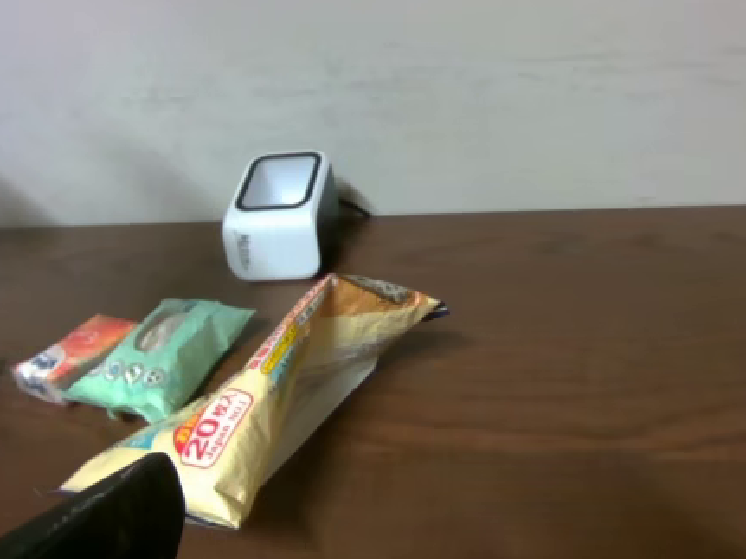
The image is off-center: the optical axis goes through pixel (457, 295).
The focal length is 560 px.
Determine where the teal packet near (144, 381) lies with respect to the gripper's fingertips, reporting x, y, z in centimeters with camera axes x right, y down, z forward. (-19.9, 2.0, 26.1)
